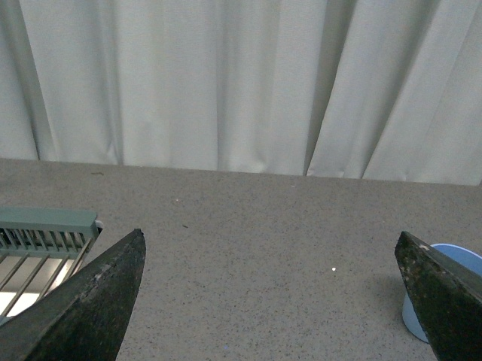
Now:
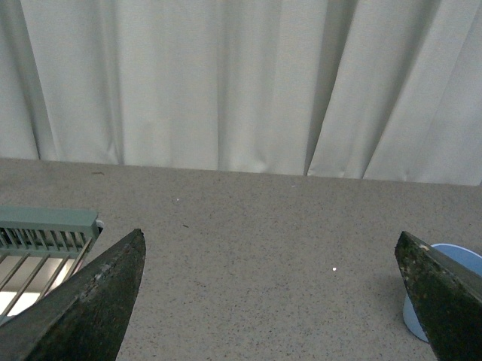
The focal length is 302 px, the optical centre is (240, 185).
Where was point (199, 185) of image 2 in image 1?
[198, 185]
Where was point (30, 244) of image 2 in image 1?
[29, 244]
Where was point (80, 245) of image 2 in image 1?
[80, 245]
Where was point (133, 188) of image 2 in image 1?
[133, 188]
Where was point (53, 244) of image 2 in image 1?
[53, 245]
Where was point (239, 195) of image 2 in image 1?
[239, 196]
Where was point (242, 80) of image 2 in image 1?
[241, 81]
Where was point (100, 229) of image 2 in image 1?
[100, 229]
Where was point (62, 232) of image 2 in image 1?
[62, 233]
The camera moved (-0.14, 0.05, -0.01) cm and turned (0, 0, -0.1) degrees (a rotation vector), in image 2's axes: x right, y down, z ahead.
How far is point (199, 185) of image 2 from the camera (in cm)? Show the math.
Same point in image 1: (198, 185)
Lens distortion: small
Without the rotation = (198, 185) rotated by (0, 0, 0.1) degrees = (198, 185)
Disparity in x = 198 − 199 = -1 px, too small to triangulate
Estimated depth ≈ 61.3 cm
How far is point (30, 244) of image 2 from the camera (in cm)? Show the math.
Same point in image 1: (29, 244)
Lens distortion: small
Without the rotation = (29, 244) rotated by (0, 0, 0.1) degrees = (29, 244)
Disparity in x = 29 − 30 = -1 px, too small to triangulate
Estimated depth ≈ 49.3 cm
